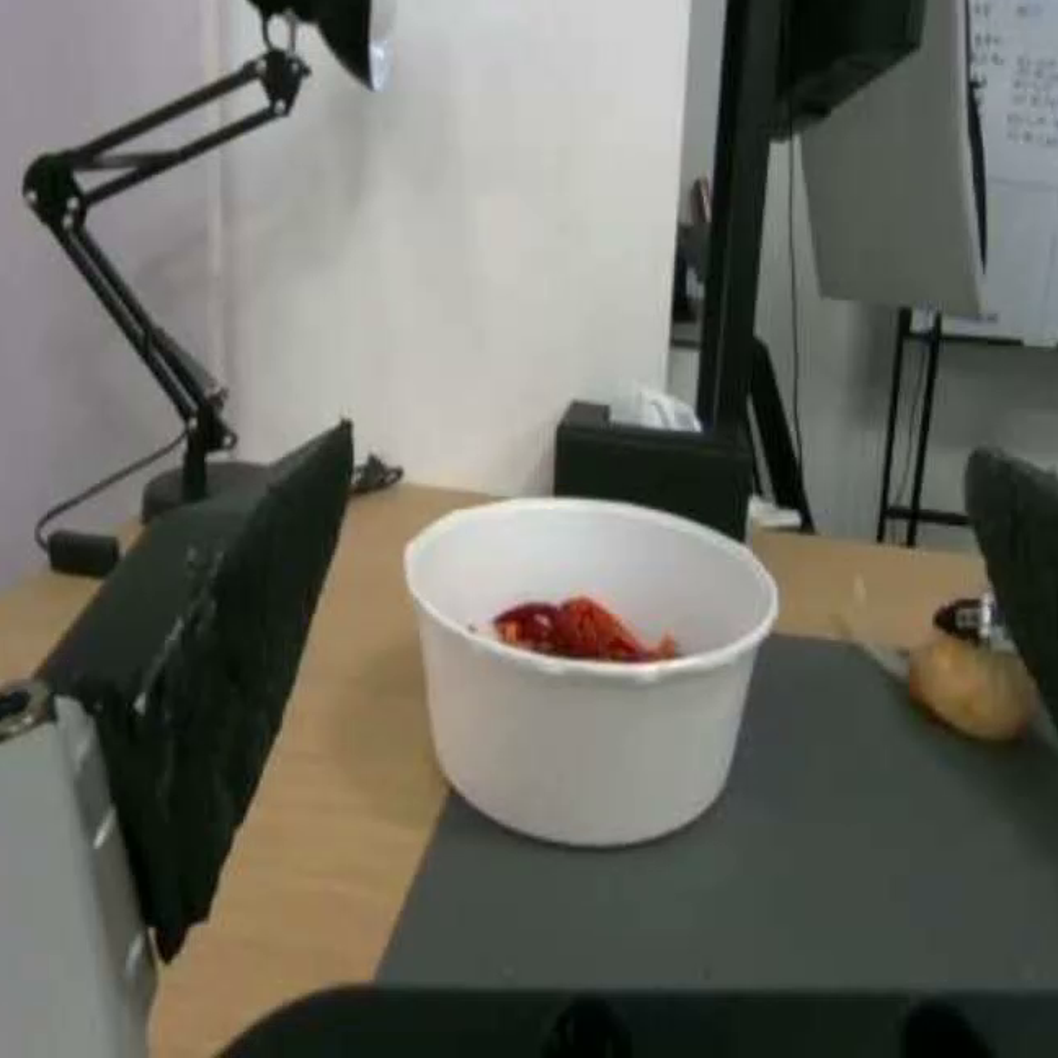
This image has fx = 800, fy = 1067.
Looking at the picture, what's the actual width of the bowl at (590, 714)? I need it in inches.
7.2 inches.
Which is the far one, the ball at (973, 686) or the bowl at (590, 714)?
The ball.
